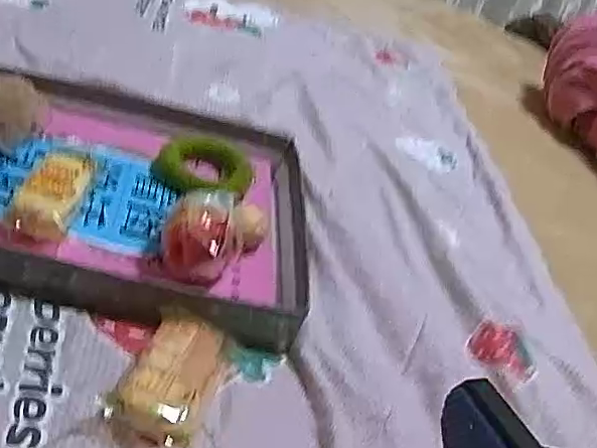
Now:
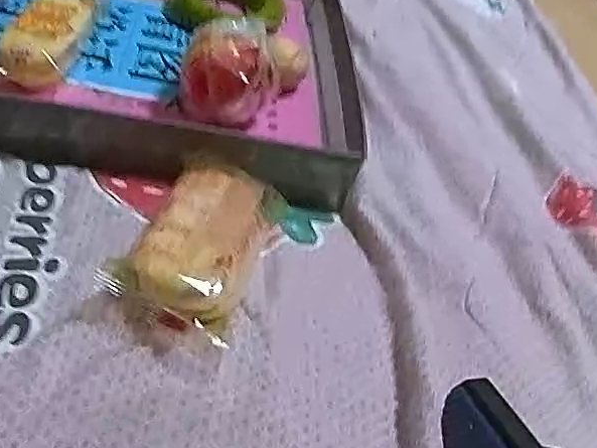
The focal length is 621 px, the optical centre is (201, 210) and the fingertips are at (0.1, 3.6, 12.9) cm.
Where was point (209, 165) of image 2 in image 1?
[181, 317]
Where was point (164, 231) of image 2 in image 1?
[144, 371]
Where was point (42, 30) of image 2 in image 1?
[50, 191]
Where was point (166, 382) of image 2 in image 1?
out of view
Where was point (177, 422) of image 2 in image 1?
out of view
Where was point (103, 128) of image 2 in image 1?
[97, 280]
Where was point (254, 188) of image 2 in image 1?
[216, 337]
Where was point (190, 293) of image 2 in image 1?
[163, 419]
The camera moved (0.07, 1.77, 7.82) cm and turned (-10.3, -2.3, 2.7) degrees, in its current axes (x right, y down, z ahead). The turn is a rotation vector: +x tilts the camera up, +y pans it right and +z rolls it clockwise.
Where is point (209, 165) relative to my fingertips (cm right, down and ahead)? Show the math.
In image 1: (181, 317)
Lens distortion: small
Corrected for the turn = (181, 317) rotated by (10.3, 2.3, -2.7) degrees = (208, 205)
Shift in y = 205 - 165 = 40 px
Pixels from centre = 205 - 210 = -5 px
Depth = (focal length · move down - pixels from centre · move ahead) / shift = (621 · 1.77 - (-5) · 7.82) / 40 = (1099.17 - (-39.1)) / 40 = 1138.27 / 40 = 28.5 cm
Right of the camera = (x - centre x) · depth / focal length = (209 - 201) · 28.5 / 621 = 0.4 cm
Down from the camera = (y - centre y) · depth / focal length = (165 - 210) · 28.5 / 621 = -2.1 cm
Offset = (right, down, depth) - fingertips = (0.4, -2.1, 28.5) - (0.1, 3.6, 12.9) = (0.3, -5.7, 15.6) cm
Between the fingers? no
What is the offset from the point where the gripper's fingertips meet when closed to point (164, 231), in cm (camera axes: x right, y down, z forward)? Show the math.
In image 1: (144, 371)
Lens distortion: too large to triangulate
Depth ≈ 23.7 cm
Right of the camera = (x - centre x) · depth / focal length = (164 - 201) · 23.7 / 621 = -1.4 cm
Down from the camera = (y - centre y) · depth / focal length = (231 - 210) · 23.7 / 621 = 0.8 cm
Offset = (right, down, depth) - fingertips = (-1.4, 0.8, 23.7) - (0.1, 3.6, 12.9) = (-1.5, -2.8, 10.8) cm
Between the fingers? no
